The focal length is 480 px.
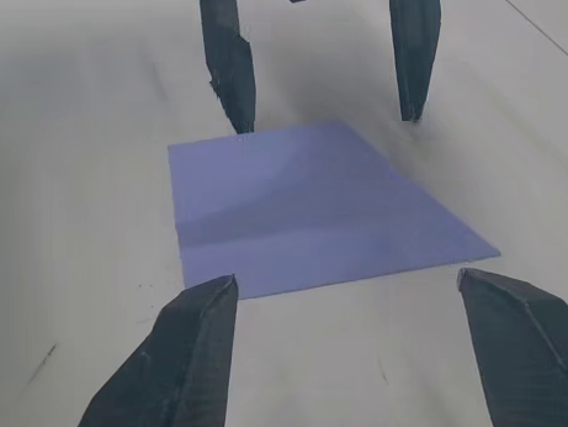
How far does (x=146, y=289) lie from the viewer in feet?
0.656

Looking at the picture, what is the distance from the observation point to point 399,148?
25.1 cm

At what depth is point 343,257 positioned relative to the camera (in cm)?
20.7

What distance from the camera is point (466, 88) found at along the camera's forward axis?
28.4 centimetres

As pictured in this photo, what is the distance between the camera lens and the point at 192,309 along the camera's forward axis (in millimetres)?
79

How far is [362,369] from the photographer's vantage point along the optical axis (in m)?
0.174

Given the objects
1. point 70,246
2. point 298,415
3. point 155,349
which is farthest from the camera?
point 70,246

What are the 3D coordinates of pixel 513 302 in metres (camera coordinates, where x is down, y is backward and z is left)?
(0.015, -0.077, -0.038)

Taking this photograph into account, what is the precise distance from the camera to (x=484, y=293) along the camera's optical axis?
0.089 metres

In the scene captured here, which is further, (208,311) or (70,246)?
(70,246)

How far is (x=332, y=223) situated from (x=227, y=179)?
0.185ft

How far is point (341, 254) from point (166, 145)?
10.9 centimetres

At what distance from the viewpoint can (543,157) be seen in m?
0.250

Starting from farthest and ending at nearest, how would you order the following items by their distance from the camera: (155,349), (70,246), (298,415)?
(70,246), (298,415), (155,349)

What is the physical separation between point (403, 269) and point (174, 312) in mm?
143

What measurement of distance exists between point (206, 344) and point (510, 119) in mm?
250

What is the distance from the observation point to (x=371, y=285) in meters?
0.198

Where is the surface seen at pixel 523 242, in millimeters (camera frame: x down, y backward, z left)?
(13, -214, -110)

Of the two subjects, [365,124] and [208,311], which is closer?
[208,311]

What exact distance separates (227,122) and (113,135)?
0.059 metres

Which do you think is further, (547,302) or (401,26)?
(401,26)

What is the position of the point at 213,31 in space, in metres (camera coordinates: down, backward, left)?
(-0.081, -0.219, 0.031)

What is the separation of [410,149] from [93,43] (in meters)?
0.206
